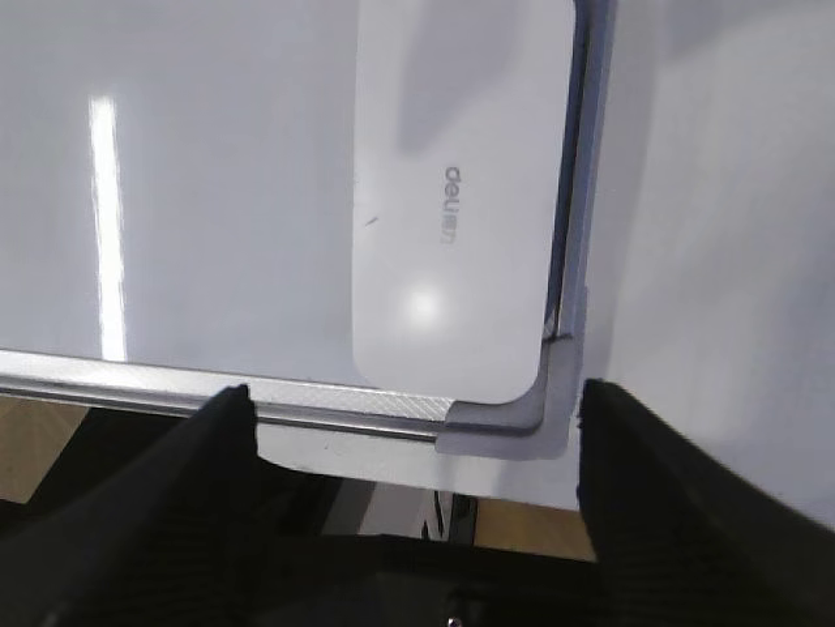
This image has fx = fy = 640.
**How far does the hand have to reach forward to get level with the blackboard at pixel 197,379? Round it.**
12 centimeters

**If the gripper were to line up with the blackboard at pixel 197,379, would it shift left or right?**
left

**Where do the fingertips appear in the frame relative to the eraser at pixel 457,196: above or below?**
below

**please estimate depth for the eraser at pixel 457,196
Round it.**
19 centimeters

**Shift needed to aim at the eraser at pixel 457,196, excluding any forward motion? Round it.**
1 centimeter to the right / 2 centimeters up

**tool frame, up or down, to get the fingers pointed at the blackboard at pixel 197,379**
down

